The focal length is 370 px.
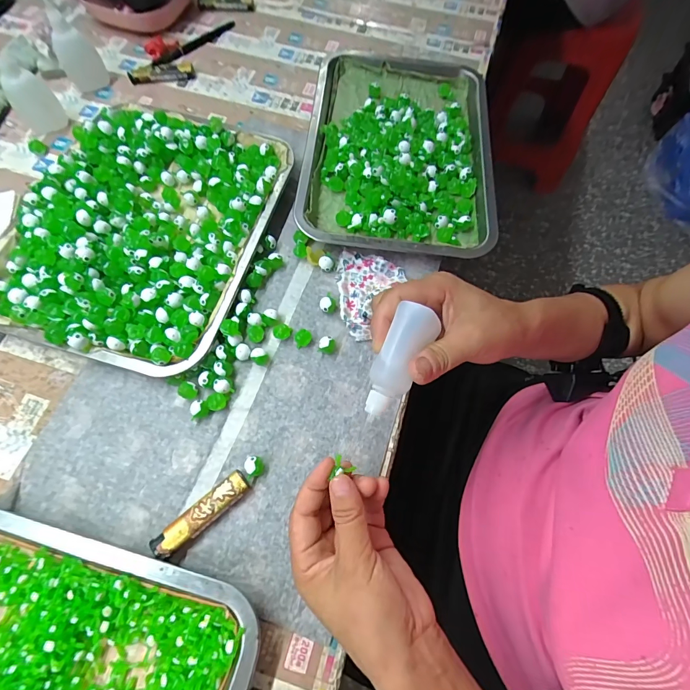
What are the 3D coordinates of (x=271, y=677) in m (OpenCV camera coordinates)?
(-0.052, 0.234, 0.261)

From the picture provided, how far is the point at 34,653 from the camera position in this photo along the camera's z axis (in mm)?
246

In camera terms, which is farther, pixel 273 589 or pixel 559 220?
pixel 559 220

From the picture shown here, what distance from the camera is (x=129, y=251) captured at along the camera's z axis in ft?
1.175

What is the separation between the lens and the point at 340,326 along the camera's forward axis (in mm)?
364

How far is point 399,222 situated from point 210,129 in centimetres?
24.0

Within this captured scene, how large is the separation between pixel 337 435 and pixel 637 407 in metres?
0.216

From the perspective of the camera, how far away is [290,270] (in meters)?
0.387

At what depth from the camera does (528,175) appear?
3.523 feet

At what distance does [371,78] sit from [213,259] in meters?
0.304

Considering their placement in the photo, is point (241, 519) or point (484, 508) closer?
point (241, 519)

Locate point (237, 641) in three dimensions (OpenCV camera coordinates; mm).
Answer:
(-72, 199, 250)

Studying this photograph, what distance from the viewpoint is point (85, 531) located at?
0.955ft

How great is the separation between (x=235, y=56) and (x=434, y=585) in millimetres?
676

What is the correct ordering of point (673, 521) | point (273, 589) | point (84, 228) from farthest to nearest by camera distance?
point (84, 228) > point (273, 589) > point (673, 521)

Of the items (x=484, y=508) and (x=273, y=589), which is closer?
(x=273, y=589)

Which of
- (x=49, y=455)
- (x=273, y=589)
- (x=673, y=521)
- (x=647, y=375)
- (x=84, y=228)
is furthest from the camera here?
(x=84, y=228)

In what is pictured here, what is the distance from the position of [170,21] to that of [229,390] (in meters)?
0.514

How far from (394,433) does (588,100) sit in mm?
1212

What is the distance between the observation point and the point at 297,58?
490 millimetres

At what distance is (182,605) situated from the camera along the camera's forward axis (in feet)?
0.869

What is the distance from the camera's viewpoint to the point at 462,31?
1.556ft

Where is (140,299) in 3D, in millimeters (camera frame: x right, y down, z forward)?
(-189, -42, 343)
